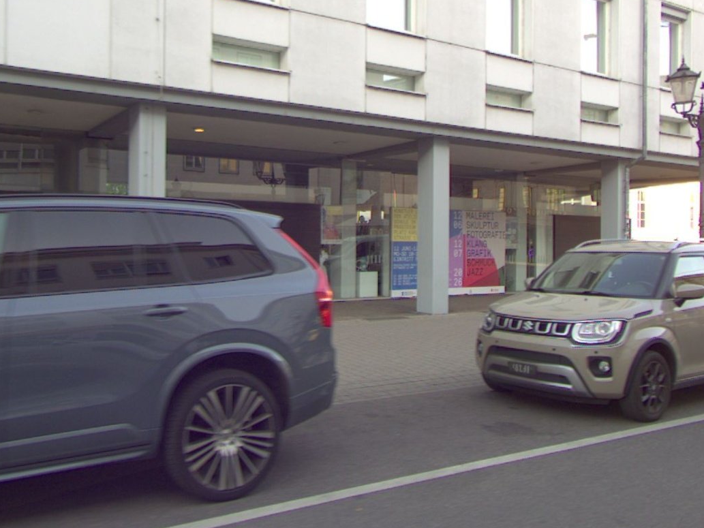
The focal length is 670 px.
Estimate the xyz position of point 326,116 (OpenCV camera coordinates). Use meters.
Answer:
(-0.48, -2.56, 12.16)

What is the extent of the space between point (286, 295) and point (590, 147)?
14319 mm

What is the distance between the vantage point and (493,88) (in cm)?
1512

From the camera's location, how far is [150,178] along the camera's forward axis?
10231 millimetres

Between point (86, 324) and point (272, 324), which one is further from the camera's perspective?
point (272, 324)

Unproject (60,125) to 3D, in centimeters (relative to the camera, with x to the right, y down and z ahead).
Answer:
(-551, -252, 1195)

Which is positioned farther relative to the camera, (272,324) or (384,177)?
(384,177)

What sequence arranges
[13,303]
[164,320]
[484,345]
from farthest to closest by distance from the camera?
[484,345] → [164,320] → [13,303]

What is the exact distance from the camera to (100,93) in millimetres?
9630

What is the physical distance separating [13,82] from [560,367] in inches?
307

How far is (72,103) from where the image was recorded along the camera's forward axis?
10.2 metres

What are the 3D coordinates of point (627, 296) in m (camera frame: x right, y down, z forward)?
(2.47, 0.27, 6.66)

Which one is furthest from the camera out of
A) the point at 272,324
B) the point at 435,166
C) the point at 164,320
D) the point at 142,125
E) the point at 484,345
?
the point at 435,166

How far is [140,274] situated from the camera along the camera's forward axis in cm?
382

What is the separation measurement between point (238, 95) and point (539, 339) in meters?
6.55

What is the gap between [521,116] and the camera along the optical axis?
15.2 metres

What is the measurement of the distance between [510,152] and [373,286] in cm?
466

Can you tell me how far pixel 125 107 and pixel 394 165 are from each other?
1035cm

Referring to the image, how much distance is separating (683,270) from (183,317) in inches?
232

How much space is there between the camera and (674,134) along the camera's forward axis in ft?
62.6

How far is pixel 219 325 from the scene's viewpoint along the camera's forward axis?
12.9ft

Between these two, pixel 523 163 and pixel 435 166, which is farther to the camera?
pixel 523 163

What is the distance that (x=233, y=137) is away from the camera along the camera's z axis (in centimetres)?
1395
